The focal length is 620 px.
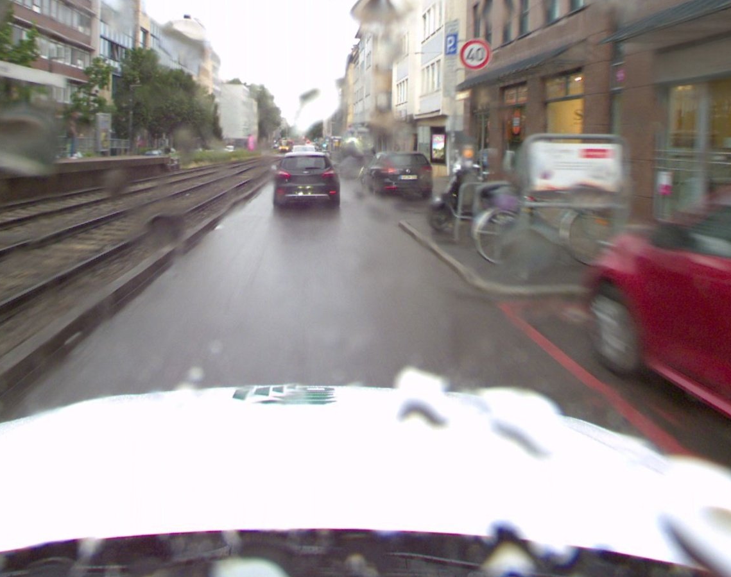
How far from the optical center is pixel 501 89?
65.9 ft

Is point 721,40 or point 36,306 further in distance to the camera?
point 721,40

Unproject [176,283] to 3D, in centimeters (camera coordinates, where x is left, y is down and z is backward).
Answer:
(218, -6, -702)

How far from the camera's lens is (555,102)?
666 inches

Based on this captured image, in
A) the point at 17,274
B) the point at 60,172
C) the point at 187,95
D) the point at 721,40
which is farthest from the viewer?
the point at 187,95

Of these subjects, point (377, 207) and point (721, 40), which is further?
point (377, 207)

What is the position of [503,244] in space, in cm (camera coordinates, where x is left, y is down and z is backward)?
(-166, -60, -814)

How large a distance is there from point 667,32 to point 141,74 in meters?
53.7

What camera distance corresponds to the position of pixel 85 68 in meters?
42.9

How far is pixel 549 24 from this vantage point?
51.9 feet

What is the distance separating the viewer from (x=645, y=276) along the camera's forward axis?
423 cm

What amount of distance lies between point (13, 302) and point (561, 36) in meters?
13.9

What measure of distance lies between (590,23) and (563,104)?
147 inches

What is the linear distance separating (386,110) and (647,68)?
34.2 meters

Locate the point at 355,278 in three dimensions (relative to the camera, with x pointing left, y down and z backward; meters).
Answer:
(0.15, -0.15, -7.43)

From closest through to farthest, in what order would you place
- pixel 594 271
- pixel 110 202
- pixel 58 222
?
pixel 594 271
pixel 58 222
pixel 110 202

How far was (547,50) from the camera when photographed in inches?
596

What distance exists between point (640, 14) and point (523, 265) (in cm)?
696

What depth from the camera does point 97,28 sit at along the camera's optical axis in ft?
167

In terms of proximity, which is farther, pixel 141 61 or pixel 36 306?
pixel 141 61

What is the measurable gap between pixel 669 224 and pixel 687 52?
8117 millimetres

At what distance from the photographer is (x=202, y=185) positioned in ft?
79.1

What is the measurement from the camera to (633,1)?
1181cm
